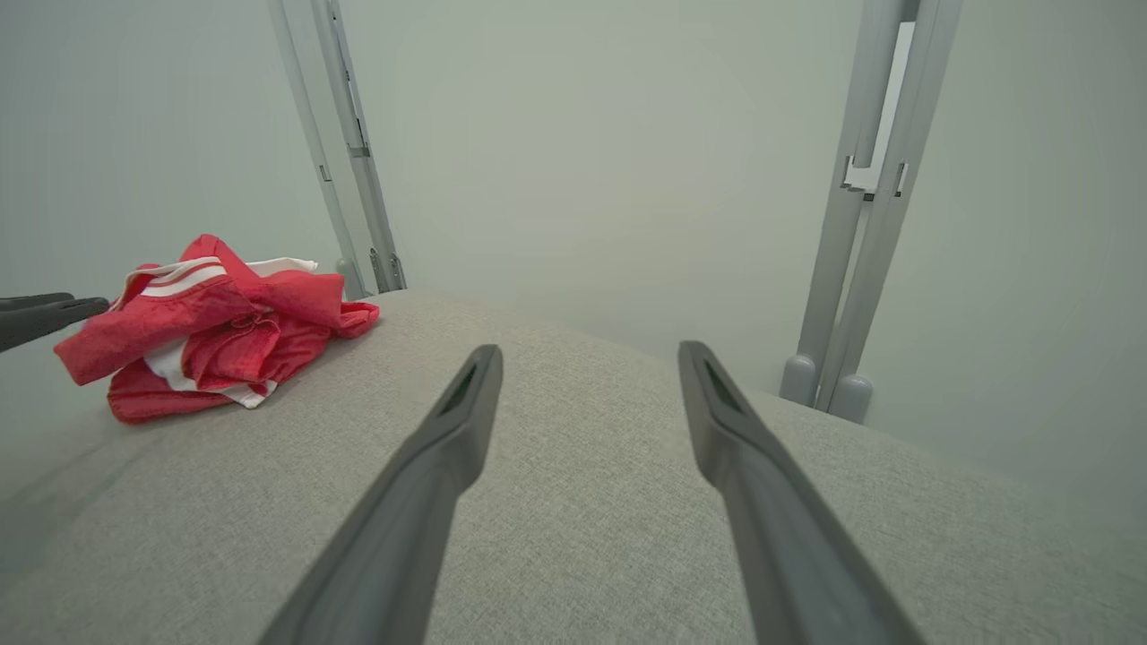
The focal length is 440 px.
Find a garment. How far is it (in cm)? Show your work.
Pixel: (216, 344)
Edge pixels: (171, 264), (264, 400)
Apparent span = √((264 − 171)² + (400 − 264)²) = 165 px
Physical span ≈ 12.3 cm
Depth = focal length × physical span ÷ apparent span = 440 × 12.3 ÷ 165 = 32.8 cm
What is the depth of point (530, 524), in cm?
23.4
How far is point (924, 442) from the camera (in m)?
0.54
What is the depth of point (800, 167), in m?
0.52
